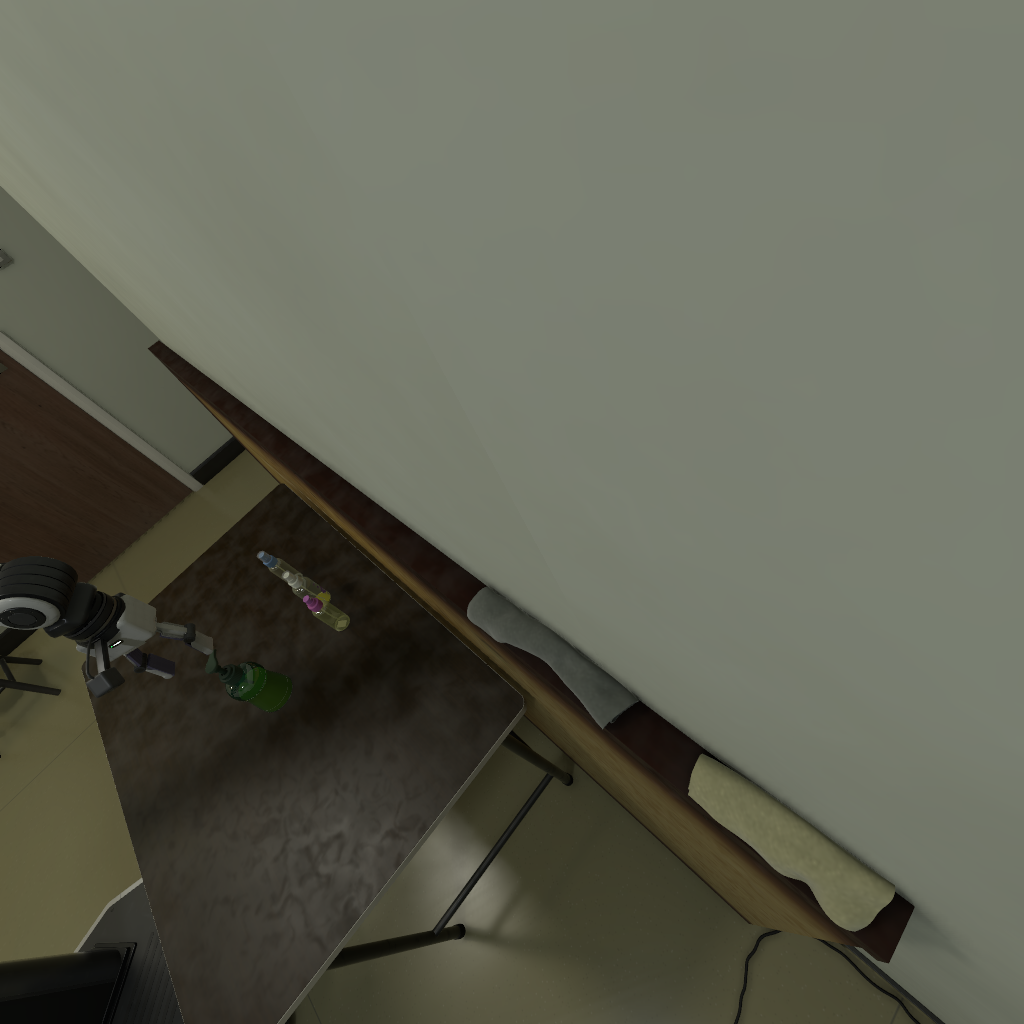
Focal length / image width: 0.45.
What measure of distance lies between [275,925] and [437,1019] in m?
0.785

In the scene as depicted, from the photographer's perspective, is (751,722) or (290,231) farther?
(751,722)

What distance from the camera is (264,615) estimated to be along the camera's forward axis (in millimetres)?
1022

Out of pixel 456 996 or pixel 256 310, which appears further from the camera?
pixel 456 996

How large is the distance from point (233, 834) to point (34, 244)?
8.180 feet

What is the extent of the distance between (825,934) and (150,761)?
1.060 metres

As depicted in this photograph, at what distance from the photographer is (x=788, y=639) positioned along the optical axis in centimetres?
16.5

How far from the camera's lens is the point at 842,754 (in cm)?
21.2

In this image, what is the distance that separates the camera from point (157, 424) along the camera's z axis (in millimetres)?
2528

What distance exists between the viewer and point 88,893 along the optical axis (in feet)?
5.256

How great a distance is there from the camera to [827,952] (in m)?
1.008

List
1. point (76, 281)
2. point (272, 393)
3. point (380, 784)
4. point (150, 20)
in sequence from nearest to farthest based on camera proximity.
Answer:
point (150, 20) → point (272, 393) → point (380, 784) → point (76, 281)

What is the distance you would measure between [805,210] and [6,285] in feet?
9.680

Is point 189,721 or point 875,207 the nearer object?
point 875,207

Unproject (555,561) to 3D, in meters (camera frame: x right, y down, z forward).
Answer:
(0.026, 0.030, 0.294)

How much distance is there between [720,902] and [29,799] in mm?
2494

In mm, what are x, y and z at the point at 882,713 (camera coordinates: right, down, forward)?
(121, 66, 160)

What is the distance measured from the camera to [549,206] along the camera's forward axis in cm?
9.6

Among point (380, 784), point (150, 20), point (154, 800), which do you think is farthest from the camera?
point (154, 800)

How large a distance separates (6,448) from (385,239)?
2.999m

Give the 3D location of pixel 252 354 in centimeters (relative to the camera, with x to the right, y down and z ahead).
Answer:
(-25.6, -15.5, 48.2)

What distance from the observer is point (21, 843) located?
179.8 cm

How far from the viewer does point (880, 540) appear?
0.103 metres
